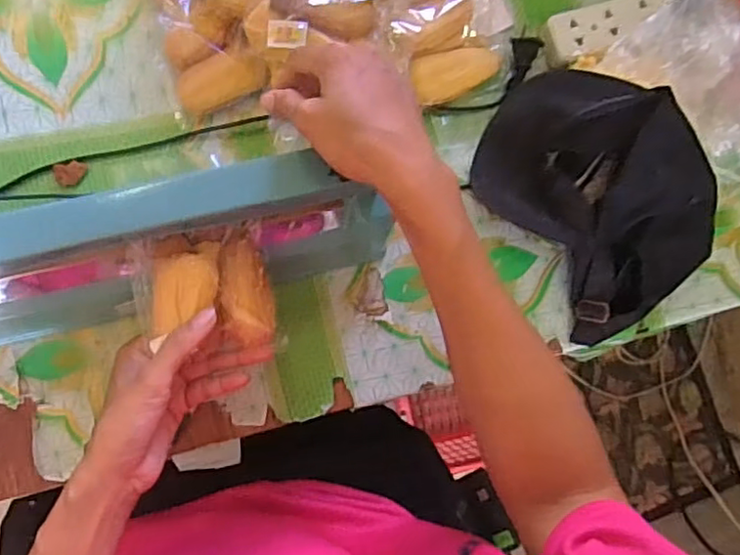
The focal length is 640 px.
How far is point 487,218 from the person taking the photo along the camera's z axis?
1.830 ft

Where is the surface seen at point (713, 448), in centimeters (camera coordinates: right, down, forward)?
(63.6, 32.5, 123.0)

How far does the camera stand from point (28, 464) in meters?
0.451

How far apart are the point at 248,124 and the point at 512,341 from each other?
304 mm

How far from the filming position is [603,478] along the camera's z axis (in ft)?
1.174

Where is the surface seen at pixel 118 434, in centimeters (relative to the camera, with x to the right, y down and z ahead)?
(-15.6, 9.8, 37.4)

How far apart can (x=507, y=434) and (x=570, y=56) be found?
0.360m

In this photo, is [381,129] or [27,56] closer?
[381,129]

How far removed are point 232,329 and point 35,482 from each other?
202mm

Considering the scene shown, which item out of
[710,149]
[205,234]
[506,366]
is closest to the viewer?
[506,366]

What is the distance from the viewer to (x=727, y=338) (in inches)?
48.96

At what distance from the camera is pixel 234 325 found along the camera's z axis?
421 mm

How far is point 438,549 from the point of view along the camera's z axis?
0.415m

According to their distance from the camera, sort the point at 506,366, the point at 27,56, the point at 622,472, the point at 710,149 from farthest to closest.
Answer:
the point at 622,472 > the point at 710,149 > the point at 27,56 > the point at 506,366

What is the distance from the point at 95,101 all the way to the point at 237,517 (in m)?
0.353

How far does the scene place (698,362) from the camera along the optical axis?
49.25 inches

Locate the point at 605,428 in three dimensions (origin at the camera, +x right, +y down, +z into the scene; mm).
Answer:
(429, 284, 1199)

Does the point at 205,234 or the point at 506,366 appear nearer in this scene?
the point at 506,366

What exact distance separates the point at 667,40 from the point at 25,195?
1.741 ft

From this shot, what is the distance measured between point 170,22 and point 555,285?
1.261 feet

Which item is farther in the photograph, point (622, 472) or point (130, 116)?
point (622, 472)

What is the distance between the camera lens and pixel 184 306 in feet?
1.352

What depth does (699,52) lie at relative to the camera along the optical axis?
0.550 metres
